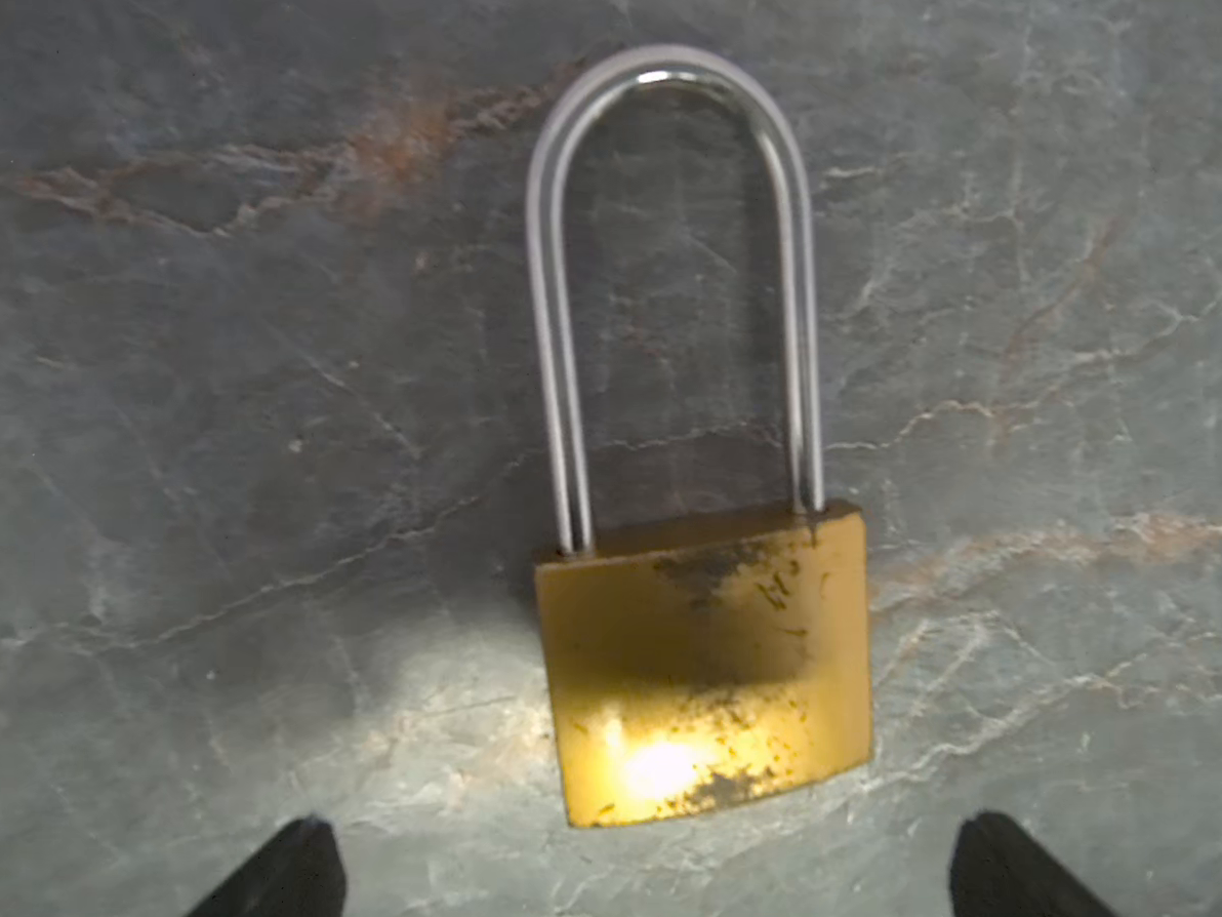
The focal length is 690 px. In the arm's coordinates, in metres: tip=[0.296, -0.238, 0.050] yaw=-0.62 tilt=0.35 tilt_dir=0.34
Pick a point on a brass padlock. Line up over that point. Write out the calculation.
Brass padlock: pixel (700, 621)
Where the gripper would land: (601, 771)
Gap right in the image ≈ 0.016 m
Gap up in the image ≈ 0.024 m
Image right, in the arm's axes = (cos(yaw), sin(yaw)) = (cos(-0.62), sin(-0.62)) = (0.814, -0.581)
Image up, in the arm's axes = (-sin(yaw), cos(yaw)) = (0.581, 0.814)
Move = gap right × image right + gap up × image up = 0.016 × (0.814, -0.581) + 0.024 × (0.581, 0.814) = (0.027, 0.010) m
New position = tip + move = (0.296, -0.238) + (0.027, 0.010) = (0.323, -0.228) m
Length of the move = √(0.027² + 0.010²) = 0.029 m
Lined up to begin with (within 0.02 m)? 0.029 ≥ 0.02, so no
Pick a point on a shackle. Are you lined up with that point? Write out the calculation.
Shackle: pixel (653, 65)
Where the gripper would land: (601, 771)
Gap right in the image ≈ 0.010 m
Gap up in the image ≈ 0.104 m
Image right, in the arm's axes = (cos(yaw), sin(yaw)) = (cos(-0.62), sin(-0.62)) = (0.814, -0.581)
Image up, in the arm's axes = (-sin(yaw), cos(yaw)) = (0.581, 0.814)
Move = gap right × image right + gap up × image up = 0.010 × (0.814, -0.581) + 0.104 × (0.581, 0.814) = (0.069, 0.079) m
New position = tip + move = (0.296, -0.238) + (0.069, 0.079) = (0.365, -0.159) m
Length of the move = √(0.069² + 0.079²) = 0.105 m
Lined up (within 0.02 m)? 0.105 ≥ 0.02, so no
